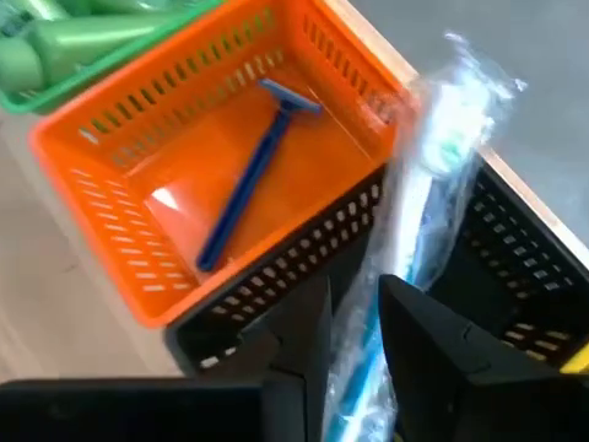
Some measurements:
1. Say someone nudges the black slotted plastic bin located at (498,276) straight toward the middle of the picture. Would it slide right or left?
left
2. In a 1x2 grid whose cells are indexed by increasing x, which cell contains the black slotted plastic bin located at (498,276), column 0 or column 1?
column 1
